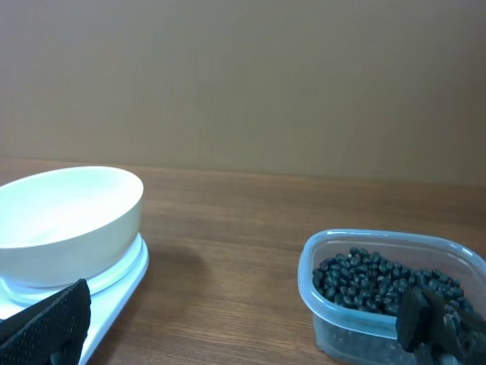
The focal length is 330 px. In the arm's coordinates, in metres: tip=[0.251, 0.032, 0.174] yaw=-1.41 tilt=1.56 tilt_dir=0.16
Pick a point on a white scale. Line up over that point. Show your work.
White scale: at (2, 298)
Spot straight below the gripper: below the picture
Error right in the picture ≈ -0.242 m
Error up in the picture ≈ 0.167 m
Picture right, in the arm's axes = (cos(yaw), sin(yaw)) = (cos(-1.41), sin(-1.41)) = (0.160, -0.987)
Picture up, in the arm's axes = (-sin(yaw), cos(yaw)) = (0.987, 0.160)
Move = error right × picture right + error up × picture up = -0.242 × (0.160, -0.987) + 0.167 × (0.987, 0.160) = (0.126, 0.266) m
Goal = tip + move = (0.251, 0.032) + (0.126, 0.266) = (0.377, 0.298) m
Length of the move = √(0.126² + 0.266²) = 0.294 m
Already lined up (within 0.02 m)? 0.294 ≥ 0.02, so no
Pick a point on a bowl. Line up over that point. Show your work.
Bowl: at (49, 228)
Spot straight below the gripper: below the picture
Error right in the picture ≈ -0.240 m
Error up in the picture ≈ 0.256 m
Picture right, in the arm's axes = (cos(yaw), sin(yaw)) = (cos(-1.41), sin(-1.41)) = (0.160, -0.987)
Picture up, in the arm's axes = (-sin(yaw), cos(yaw)) = (0.987, 0.160)
Move = error right × picture right + error up × picture up = -0.240 × (0.160, -0.987) + 0.256 × (0.987, 0.160) = (0.214, 0.278) m
Goal = tip + move = (0.251, 0.032) + (0.214, 0.278) = (0.465, 0.310) m
Length of the move = √(0.214² + 0.278²) = 0.351 m
Already lined up (within 0.02 m)? 0.351 ≥ 0.02, so no
